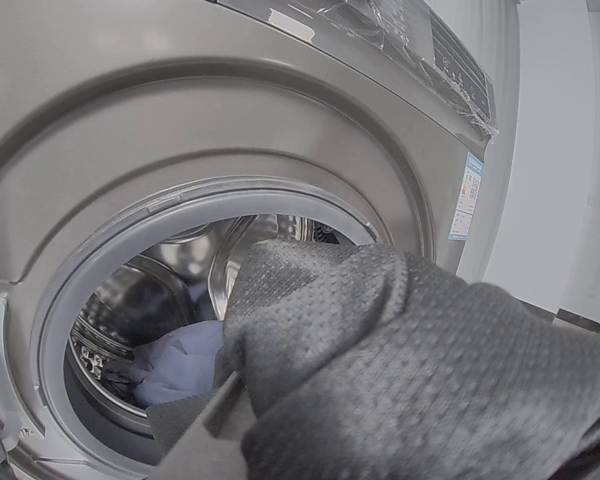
The camera sees pixel (94,356) at a depth of 36.5 cm.
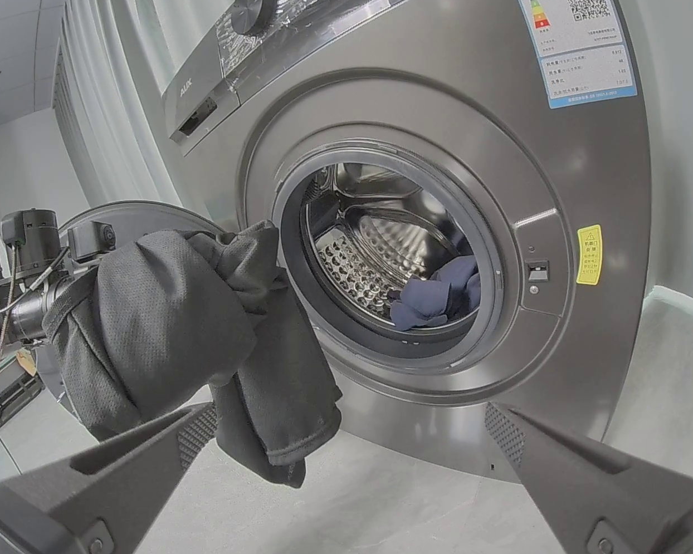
The camera sees pixel (551,270) at a depth of 23.0 cm.
